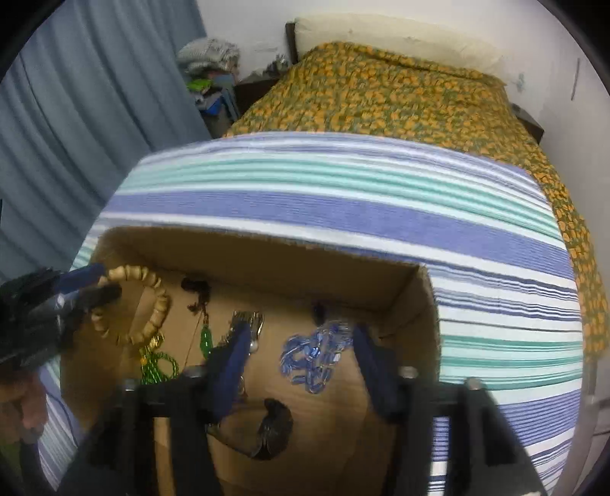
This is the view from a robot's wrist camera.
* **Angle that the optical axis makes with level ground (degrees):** 57°
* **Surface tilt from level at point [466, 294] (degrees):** 0°
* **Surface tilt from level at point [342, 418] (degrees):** 3°
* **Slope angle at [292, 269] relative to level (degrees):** 89°
